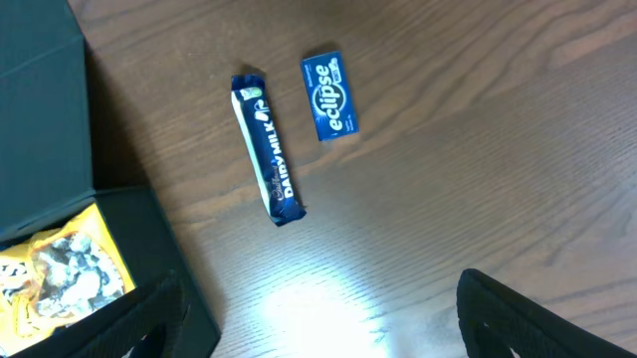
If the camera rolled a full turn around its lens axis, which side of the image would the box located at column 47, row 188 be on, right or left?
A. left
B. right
A
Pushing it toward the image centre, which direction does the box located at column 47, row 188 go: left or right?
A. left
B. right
B
